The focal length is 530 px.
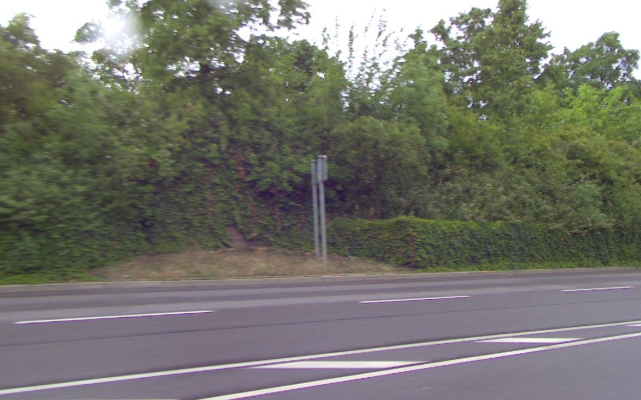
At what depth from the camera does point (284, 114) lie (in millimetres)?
16939

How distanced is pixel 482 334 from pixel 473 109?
1584 cm

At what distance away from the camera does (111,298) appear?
908 centimetres

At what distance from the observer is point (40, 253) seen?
10.7 meters

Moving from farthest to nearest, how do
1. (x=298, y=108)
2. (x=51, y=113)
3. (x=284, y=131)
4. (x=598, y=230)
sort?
(x=598, y=230) > (x=298, y=108) > (x=284, y=131) > (x=51, y=113)

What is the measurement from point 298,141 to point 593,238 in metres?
11.8

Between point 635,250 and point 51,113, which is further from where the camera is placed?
point 635,250

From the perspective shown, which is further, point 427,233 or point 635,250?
point 635,250

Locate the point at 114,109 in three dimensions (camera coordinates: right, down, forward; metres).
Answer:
(-5.62, -2.38, 14.18)

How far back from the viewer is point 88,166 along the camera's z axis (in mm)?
12940

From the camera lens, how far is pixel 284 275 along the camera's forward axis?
43.3 ft

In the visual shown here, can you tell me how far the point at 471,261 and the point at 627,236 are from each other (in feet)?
28.8

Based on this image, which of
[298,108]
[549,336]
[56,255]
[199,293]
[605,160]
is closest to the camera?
[549,336]

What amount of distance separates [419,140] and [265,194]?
5.08 metres

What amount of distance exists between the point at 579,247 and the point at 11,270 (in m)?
18.4

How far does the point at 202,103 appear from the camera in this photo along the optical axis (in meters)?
15.5

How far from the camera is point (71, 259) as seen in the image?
11107mm

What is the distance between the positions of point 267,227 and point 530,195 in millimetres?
10073

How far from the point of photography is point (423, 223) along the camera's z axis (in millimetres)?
16587

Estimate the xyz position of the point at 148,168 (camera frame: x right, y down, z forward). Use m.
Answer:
(-4.64, -0.82, 14.02)

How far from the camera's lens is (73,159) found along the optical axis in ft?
41.4

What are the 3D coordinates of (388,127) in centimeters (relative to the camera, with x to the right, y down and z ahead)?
(197, -206, 1631)

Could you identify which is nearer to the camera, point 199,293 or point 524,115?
point 199,293
